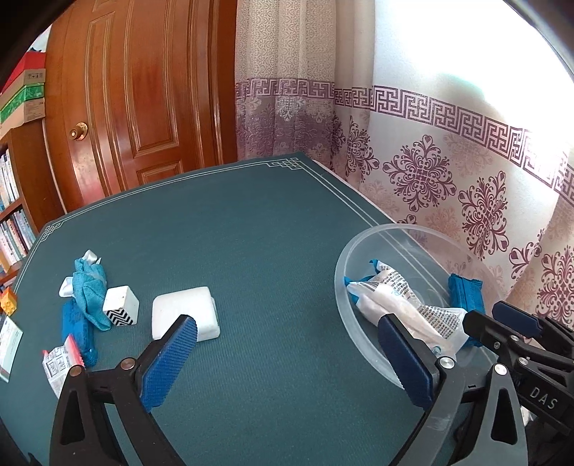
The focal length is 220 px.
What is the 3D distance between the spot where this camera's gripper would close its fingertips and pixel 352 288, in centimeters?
7.6

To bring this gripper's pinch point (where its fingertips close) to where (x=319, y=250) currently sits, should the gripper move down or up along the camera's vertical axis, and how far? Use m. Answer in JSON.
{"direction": "up", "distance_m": 0.037}

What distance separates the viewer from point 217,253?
268 mm

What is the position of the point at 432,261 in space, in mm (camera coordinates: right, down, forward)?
(202, 14, 263)

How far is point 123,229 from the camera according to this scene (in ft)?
0.991

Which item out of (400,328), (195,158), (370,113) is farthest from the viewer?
(195,158)

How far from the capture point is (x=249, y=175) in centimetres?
44.5

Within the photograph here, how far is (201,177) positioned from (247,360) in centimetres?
40.3

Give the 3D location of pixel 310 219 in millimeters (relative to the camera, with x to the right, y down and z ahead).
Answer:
(32, -48, 327)

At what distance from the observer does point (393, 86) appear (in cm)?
24.6

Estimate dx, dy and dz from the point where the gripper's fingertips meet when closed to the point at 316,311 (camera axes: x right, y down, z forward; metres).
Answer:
(0.028, 0.024, 0.080)

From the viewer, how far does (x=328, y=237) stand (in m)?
0.297

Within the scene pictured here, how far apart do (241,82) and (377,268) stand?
53.3 cm

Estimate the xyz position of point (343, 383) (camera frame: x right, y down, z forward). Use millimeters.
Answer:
(45, 109, 156)

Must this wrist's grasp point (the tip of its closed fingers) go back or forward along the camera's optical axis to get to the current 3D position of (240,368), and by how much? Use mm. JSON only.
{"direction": "forward", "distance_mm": 34}

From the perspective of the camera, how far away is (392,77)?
0.786 ft

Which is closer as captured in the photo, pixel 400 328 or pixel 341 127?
pixel 400 328

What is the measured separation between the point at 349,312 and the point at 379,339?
0.219 ft

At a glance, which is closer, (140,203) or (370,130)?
(370,130)

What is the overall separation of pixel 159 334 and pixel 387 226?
0.915 ft

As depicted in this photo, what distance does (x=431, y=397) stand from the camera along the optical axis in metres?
0.052

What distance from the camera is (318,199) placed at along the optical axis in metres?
0.372

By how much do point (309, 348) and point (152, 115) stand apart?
87.7 centimetres

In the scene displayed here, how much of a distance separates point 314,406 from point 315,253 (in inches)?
7.01

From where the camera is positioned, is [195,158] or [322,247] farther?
[195,158]

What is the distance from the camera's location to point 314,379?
16.0 centimetres

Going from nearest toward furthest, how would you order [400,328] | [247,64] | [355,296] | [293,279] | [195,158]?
[400,328]
[355,296]
[293,279]
[247,64]
[195,158]
